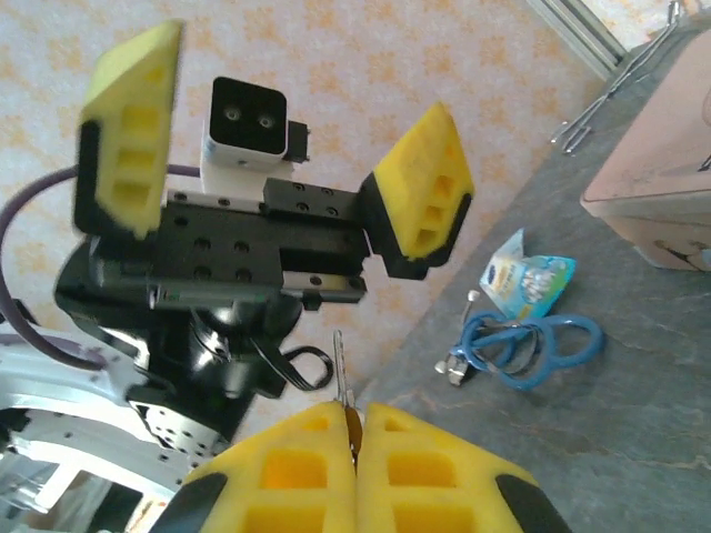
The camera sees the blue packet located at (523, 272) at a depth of 18.4 in.
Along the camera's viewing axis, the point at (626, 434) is 11.2 in out.
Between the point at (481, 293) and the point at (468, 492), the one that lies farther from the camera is the point at (481, 293).
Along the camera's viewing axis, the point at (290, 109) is 26.6 in out.
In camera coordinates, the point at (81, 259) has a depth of 9.2 in.
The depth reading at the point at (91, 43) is 24.6 in.
